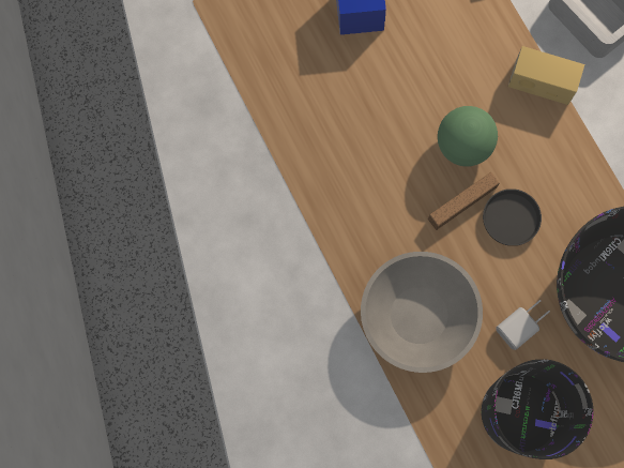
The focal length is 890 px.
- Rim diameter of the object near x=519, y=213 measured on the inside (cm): 5.3
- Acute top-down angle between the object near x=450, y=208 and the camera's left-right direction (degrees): 35
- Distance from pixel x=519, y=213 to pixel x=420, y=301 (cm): 13.0
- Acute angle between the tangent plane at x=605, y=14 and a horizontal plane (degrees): 0
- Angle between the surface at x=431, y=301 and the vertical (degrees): 90
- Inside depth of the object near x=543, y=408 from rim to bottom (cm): 9.6
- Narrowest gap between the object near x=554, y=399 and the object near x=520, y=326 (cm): 2.1
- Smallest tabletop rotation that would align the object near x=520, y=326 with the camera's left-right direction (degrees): 39
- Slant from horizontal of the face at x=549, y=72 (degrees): 0
